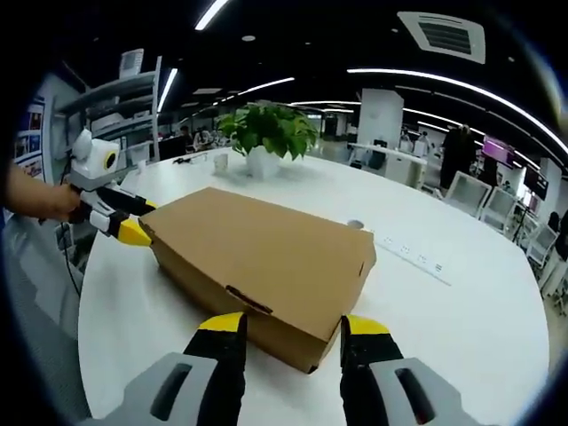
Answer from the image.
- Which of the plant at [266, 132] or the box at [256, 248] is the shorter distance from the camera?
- the box
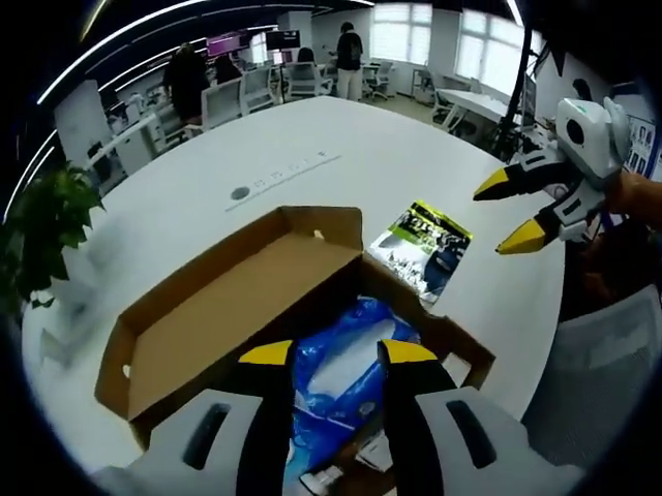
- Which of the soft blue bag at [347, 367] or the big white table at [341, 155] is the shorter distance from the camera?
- the soft blue bag
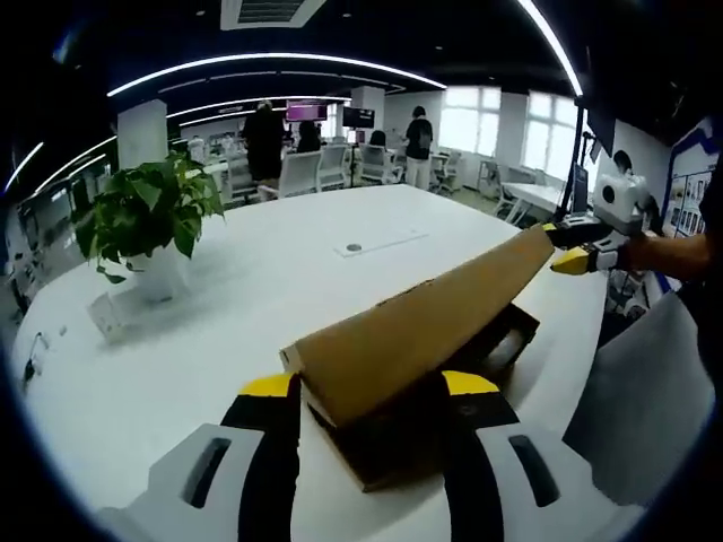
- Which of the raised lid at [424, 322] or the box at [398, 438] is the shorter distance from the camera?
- the raised lid
